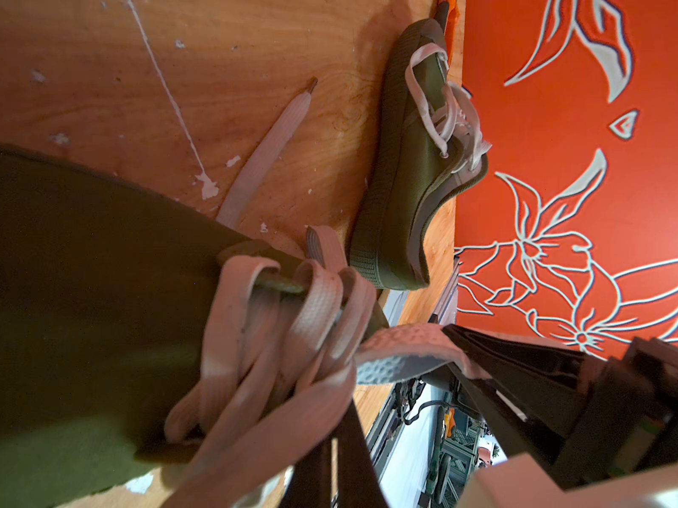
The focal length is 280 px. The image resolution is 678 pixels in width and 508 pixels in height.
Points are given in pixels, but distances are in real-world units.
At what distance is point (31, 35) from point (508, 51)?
68.1 centimetres

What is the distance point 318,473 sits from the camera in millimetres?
64

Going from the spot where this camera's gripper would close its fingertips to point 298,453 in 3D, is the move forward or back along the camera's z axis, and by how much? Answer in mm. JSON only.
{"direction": "back", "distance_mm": 24}

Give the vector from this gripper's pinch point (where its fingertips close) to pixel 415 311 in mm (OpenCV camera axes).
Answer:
(129, 41, 386)

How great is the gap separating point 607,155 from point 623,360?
1.797 feet

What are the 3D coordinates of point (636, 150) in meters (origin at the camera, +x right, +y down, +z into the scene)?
(0.513, -0.168, 0.496)

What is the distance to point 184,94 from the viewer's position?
0.430 ft

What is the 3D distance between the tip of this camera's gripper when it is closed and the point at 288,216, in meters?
0.132

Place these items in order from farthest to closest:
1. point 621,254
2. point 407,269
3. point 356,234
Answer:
point 621,254, point 356,234, point 407,269

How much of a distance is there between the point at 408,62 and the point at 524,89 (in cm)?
43.2

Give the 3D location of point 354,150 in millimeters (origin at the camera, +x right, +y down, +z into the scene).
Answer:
(14, -90, 260)

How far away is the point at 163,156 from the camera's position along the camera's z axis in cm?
12.8

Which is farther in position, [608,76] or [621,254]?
[621,254]

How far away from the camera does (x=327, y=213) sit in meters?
0.239

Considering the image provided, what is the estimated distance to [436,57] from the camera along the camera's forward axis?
10.78 inches

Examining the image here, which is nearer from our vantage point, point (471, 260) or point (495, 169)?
point (495, 169)

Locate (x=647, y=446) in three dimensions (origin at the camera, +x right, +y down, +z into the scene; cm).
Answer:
(14.2, 8.3, 13.6)

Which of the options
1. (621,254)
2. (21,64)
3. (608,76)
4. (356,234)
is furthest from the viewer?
(621,254)

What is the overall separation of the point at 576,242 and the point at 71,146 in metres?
0.770

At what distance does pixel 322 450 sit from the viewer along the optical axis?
0.232 feet

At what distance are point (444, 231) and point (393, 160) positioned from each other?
1.146ft

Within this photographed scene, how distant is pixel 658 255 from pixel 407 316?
49.6 cm

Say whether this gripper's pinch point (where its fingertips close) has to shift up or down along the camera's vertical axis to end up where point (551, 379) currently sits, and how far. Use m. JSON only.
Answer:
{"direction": "down", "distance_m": 0.020}

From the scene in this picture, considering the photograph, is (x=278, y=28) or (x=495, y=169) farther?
(x=495, y=169)

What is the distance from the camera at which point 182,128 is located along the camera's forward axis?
0.133 metres

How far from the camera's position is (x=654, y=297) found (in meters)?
0.564

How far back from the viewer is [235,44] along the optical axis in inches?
5.83
